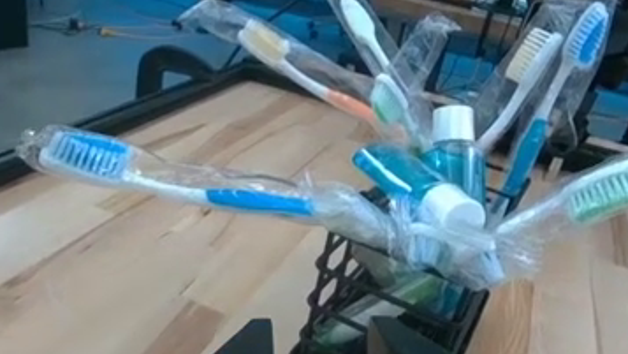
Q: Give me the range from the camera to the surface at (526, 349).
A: 37.1 centimetres.
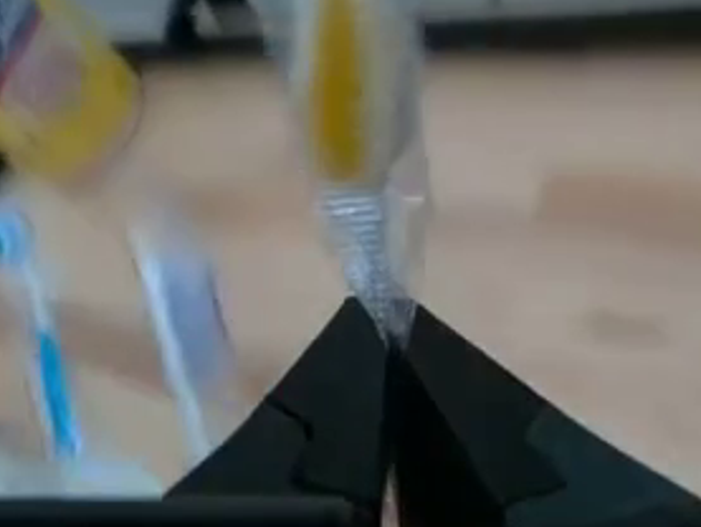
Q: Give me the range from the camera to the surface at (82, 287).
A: 52.1 centimetres.
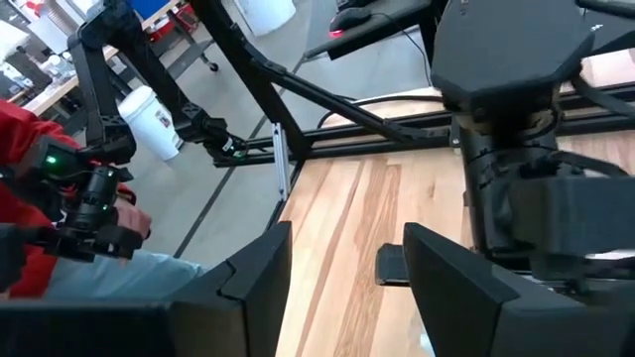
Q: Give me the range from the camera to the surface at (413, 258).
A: 9.5 centimetres.
